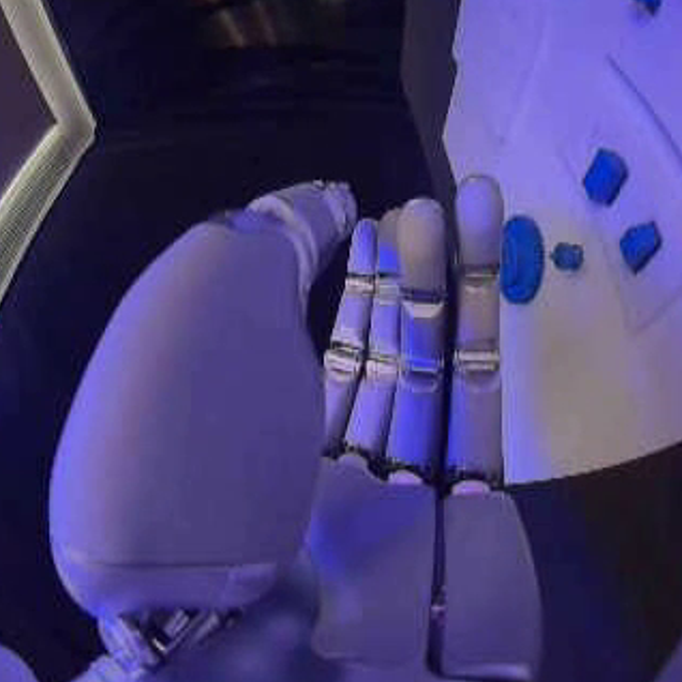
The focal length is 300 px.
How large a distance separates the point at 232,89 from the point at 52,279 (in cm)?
96.6

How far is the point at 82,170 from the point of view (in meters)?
0.923

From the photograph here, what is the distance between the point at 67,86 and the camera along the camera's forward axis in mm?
851

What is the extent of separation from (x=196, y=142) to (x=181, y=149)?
66 millimetres

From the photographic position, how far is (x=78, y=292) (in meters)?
0.708

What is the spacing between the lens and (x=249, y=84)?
930 mm

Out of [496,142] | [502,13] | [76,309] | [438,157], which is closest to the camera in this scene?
[502,13]

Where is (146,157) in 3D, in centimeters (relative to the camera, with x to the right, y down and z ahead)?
(-77.2, -58.5, 89.8)

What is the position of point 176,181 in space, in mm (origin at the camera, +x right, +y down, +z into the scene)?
(-561, -439, 834)

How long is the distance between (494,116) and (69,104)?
190.4cm

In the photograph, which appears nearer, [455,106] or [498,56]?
[498,56]

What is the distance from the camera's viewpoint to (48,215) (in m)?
0.840

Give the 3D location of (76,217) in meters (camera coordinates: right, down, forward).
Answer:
(-1.077, -0.378, 0.819)

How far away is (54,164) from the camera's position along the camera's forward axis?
83.9cm

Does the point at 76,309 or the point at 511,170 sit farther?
the point at 76,309

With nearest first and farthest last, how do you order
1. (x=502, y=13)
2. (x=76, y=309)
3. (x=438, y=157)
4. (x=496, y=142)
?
(x=502, y=13) → (x=496, y=142) → (x=438, y=157) → (x=76, y=309)

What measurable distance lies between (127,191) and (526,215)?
1.205m

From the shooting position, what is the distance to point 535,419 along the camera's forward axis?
22.2 cm

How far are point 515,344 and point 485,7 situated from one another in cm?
27.0

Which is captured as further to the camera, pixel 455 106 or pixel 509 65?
pixel 455 106

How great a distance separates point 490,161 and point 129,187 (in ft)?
3.833

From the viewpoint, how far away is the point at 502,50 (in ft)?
0.662

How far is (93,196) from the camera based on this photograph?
2.797ft
